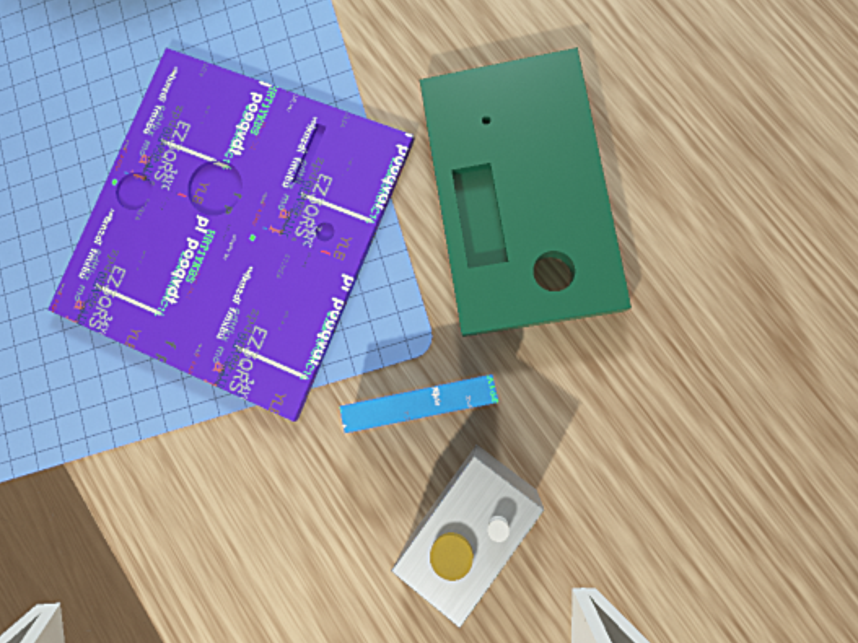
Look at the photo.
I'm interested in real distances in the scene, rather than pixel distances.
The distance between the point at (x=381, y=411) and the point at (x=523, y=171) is 0.159 m.
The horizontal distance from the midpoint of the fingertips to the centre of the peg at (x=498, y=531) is 0.042 m.
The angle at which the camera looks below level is 84 deg.
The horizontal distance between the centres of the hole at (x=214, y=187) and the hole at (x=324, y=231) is 0.078 m.
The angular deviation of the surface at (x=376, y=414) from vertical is 90 deg.
